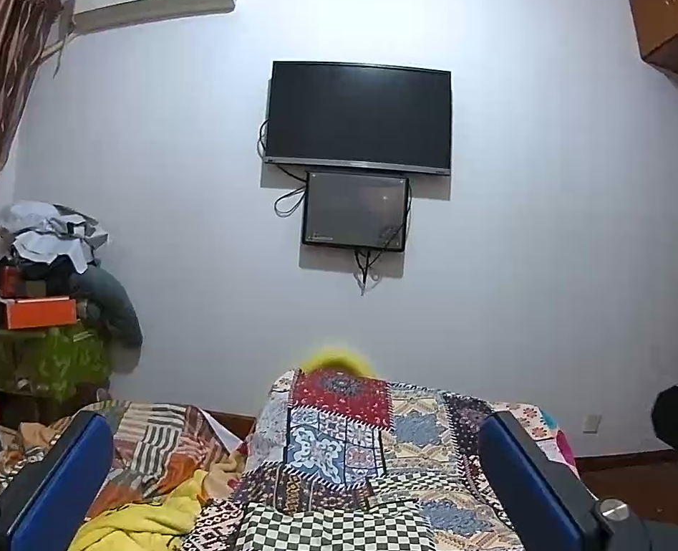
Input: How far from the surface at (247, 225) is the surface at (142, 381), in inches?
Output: 34.1 in
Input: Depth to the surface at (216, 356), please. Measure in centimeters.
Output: 180.9 cm
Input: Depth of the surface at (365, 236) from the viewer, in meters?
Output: 1.681 m
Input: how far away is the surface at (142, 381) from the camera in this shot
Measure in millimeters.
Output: 1828 mm
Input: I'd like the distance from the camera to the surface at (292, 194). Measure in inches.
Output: 69.0 in
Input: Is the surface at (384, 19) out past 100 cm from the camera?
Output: yes
